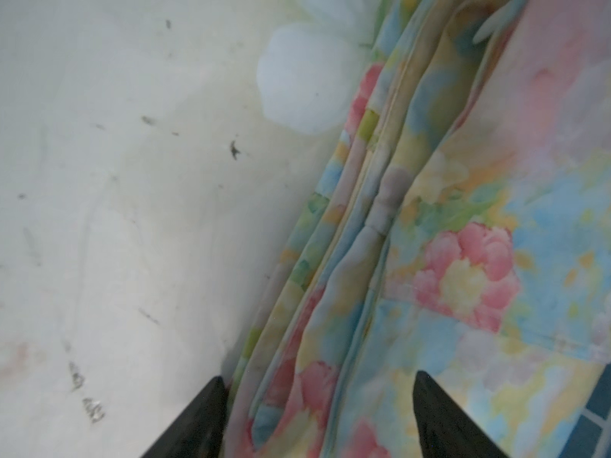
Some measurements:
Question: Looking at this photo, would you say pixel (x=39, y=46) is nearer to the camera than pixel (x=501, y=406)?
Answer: Yes.

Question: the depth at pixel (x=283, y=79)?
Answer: I'd estimate 3.5 inches.

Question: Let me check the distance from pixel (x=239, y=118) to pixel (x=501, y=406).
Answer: 5.9 inches

